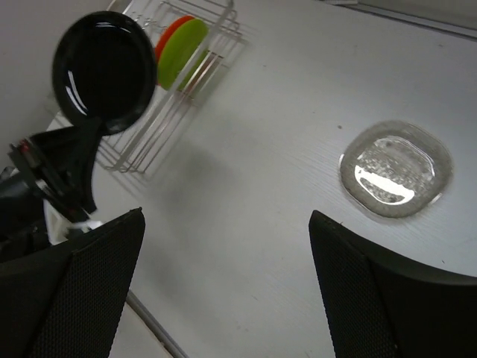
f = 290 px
State the lateral offset of the smoky translucent plate at (x=395, y=168) with respect to the gripper tips. Answer in centimetres. right: 25.0 centimetres
does the gripper need to shift left to line up with the glossy black round shallow plate at (x=105, y=67)
True or false? true
What's the along-axis gap between the gripper tips and the glossy black round shallow plate at (x=105, y=67)? Answer in centimetres. approx. 27.5 centimetres
tcp to the smoky translucent plate at (x=395, y=168) along the approach axis, how far
Answer in centimetres. approx. 22.5 centimetres
